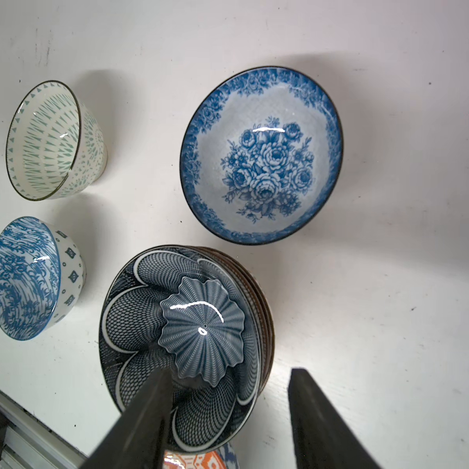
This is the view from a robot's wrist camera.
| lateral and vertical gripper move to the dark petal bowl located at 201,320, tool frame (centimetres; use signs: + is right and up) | [-2, -5] |
